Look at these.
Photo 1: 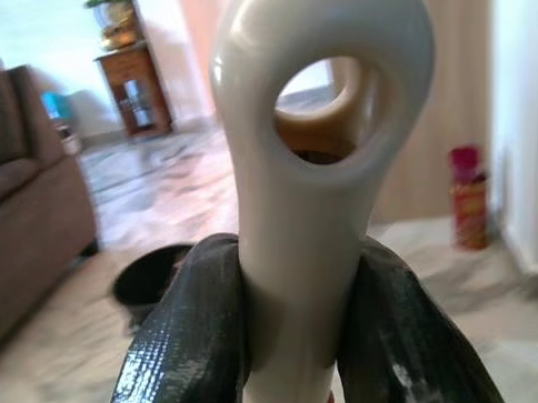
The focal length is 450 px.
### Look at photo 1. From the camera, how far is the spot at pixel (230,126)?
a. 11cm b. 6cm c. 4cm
b

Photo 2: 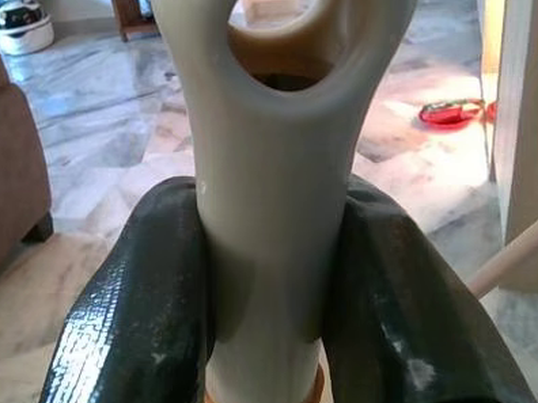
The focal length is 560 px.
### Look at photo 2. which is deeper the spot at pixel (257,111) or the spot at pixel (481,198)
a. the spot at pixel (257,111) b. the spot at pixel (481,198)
b

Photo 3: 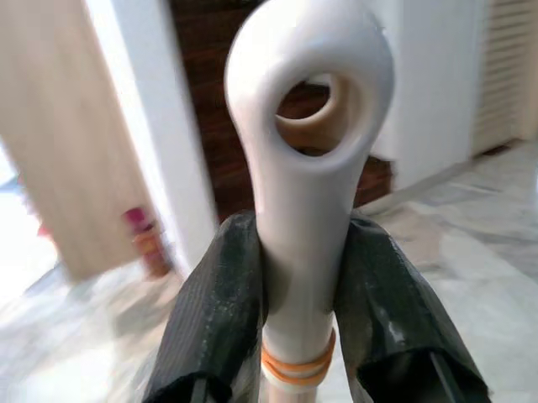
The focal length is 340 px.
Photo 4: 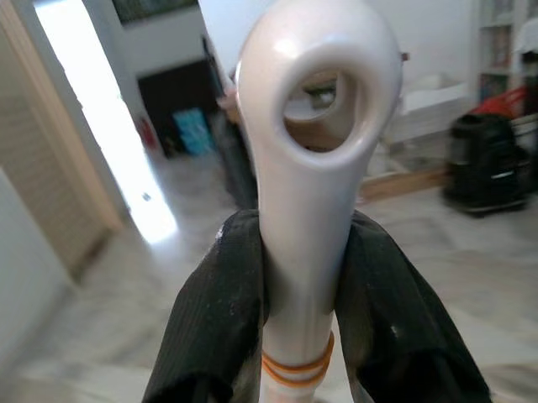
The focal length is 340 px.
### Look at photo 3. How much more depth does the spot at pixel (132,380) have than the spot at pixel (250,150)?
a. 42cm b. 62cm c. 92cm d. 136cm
c

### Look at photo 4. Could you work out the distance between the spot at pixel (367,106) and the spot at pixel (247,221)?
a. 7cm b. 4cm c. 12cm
b

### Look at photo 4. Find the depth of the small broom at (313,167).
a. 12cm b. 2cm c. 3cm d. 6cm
d

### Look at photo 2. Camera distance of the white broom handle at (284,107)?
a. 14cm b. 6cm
b

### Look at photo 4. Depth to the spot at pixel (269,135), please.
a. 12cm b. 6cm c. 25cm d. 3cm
b

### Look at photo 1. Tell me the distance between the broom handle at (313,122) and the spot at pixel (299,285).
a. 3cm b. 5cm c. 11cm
a

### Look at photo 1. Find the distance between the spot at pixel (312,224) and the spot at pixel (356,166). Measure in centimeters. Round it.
1cm.

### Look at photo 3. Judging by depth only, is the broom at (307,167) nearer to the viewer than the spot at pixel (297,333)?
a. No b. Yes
b

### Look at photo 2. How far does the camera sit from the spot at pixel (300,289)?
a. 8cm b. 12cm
a

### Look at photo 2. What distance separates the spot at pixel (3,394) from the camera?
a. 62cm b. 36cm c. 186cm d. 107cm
d

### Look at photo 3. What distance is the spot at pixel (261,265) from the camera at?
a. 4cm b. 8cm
b

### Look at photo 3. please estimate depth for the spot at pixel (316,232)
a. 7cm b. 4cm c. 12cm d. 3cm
a

